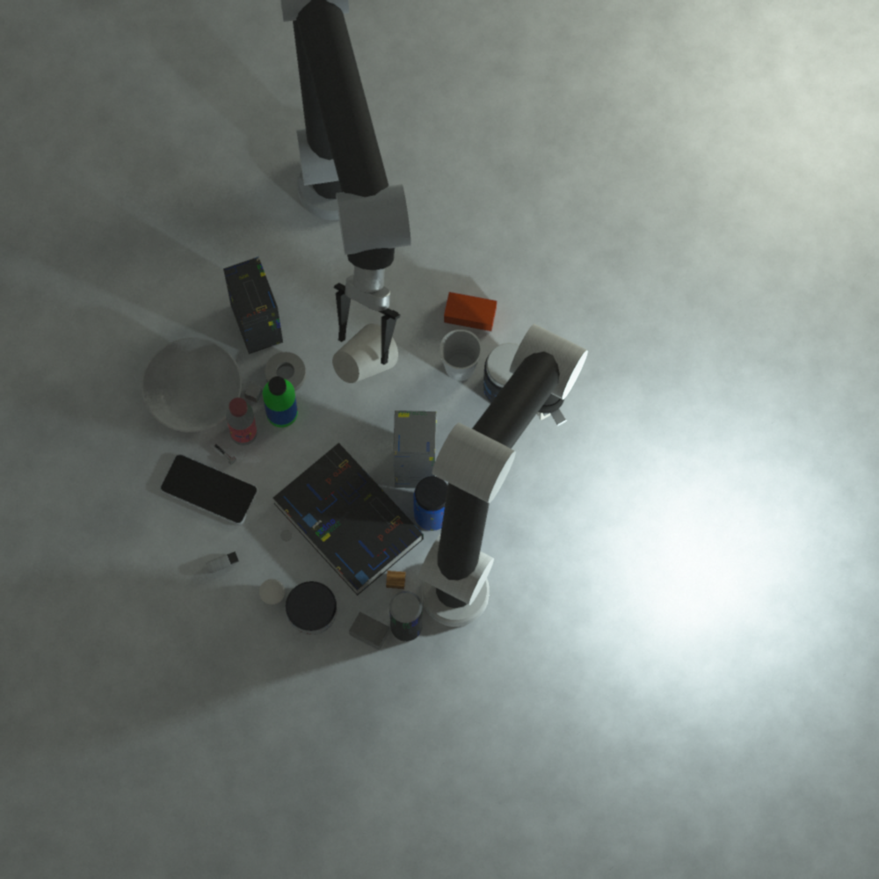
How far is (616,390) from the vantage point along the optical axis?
433.6cm

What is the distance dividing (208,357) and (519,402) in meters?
0.77

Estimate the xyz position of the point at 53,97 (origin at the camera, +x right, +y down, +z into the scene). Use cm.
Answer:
(-69.0, -61.1, 450.9)

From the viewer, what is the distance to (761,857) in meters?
4.08

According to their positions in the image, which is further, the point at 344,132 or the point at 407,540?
the point at 407,540

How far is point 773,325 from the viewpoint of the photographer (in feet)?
14.35

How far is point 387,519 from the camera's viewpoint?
13.869ft

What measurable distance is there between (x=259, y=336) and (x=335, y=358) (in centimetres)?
29.6

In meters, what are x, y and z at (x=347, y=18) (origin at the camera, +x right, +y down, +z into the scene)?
(-0.166, -0.759, 4.560)

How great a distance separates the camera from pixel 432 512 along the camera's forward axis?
4155mm

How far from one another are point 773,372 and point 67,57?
1381mm

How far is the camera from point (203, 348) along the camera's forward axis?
4.32 metres

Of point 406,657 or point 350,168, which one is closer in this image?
point 350,168

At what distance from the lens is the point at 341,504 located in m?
4.24

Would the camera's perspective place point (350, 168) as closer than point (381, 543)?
Yes

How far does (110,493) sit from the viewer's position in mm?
4275

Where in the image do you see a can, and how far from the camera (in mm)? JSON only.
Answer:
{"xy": [406, 615], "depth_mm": 4071}

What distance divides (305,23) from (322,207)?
557 mm
